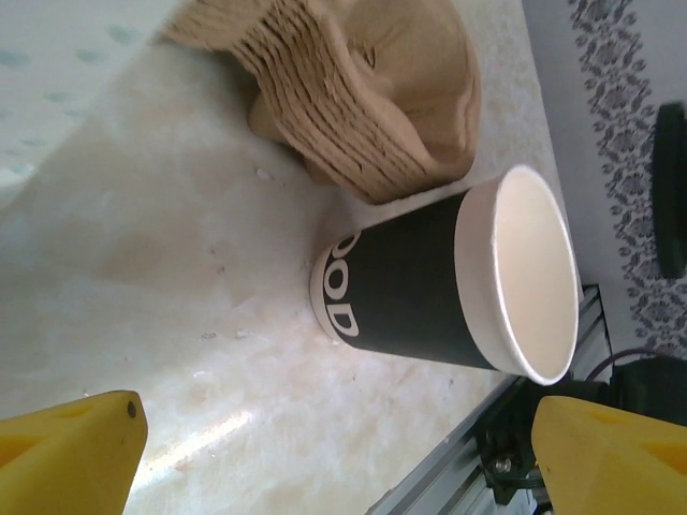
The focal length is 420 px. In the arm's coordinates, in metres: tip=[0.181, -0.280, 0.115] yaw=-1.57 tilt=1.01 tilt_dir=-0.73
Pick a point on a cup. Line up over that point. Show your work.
Cup: at (429, 284)
Where the gripper would land: (148, 389)
Offset right in the picture ≈ 0.068 m
Offset up in the picture ≈ 0.040 m
Picture right, in the arm's axes = (cos(yaw), sin(yaw)) = (cos(-1.57), sin(-1.57)) = (0.001, -1.000)
Picture up, in the arm's axes = (-sin(yaw), cos(yaw)) = (1.000, 0.001)
Move = offset right × picture right + offset up × picture up = 0.068 × (0.001, -1.000) + 0.040 × (1.000, 0.001) = (0.040, -0.068) m
New position = tip + move = (0.181, -0.280) + (0.040, -0.068) = (0.221, -0.348) m
Distance to move = √(0.040² + (-0.068)²) = 0.079 m
Lined up already (within 0.02 m)? 0.079 ≥ 0.02, so no
